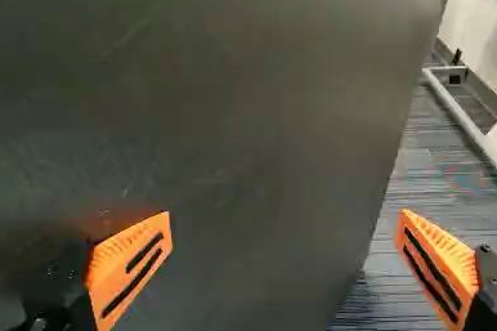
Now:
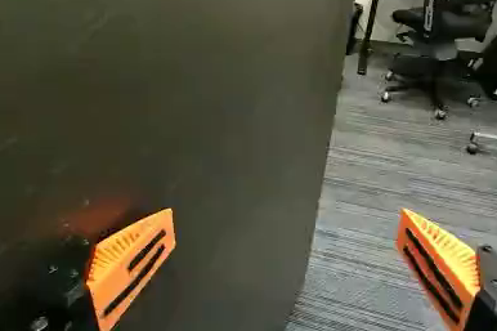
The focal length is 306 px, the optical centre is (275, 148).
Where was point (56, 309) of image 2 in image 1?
on the gripper
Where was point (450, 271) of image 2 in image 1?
on the gripper
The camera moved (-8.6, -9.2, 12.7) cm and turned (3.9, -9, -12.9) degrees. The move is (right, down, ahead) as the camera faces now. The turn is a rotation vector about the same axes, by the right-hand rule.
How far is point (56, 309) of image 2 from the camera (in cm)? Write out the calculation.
In image 1: it moves with the camera, so can't triangulate
Depth by eye ≈ 10.5 cm
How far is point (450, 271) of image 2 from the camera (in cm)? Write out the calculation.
In image 1: it moves with the camera, so can't triangulate
Depth by eye ≈ 12.7 cm
